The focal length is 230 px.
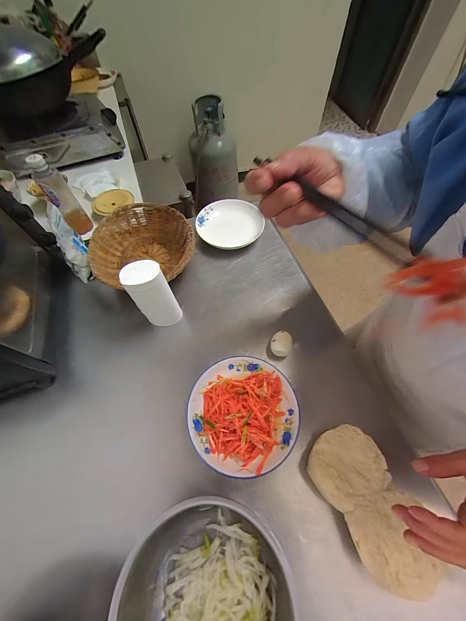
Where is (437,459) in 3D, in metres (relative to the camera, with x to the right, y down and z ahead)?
(0.231, 0.168, 0.262)

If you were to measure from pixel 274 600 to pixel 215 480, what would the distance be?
0.492 ft

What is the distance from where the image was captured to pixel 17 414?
0.42m

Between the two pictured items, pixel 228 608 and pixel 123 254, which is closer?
pixel 228 608

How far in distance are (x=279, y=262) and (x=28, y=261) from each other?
558 millimetres

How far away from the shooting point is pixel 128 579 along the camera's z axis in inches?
10.84

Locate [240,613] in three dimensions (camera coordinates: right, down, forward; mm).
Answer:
(9, 379, 289)

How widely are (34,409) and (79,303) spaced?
0.787ft

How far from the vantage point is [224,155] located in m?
1.47

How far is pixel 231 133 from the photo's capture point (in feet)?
5.15

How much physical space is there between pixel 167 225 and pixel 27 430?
0.51m

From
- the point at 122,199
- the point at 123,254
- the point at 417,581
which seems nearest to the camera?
the point at 417,581

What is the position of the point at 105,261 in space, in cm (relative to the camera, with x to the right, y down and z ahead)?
(-30.8, -11.9, 55.9)

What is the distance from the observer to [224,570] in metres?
0.31

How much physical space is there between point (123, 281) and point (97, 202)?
1.339ft

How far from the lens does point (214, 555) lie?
1.064ft

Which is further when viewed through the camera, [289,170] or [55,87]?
[55,87]

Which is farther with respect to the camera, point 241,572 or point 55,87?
point 55,87

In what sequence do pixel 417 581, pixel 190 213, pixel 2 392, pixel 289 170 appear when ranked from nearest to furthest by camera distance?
1. pixel 289 170
2. pixel 417 581
3. pixel 2 392
4. pixel 190 213

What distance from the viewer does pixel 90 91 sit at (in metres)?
0.86

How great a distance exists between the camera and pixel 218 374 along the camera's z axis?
0.44 metres

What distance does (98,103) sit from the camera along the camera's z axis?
2.871 feet

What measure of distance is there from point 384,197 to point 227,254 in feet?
1.23
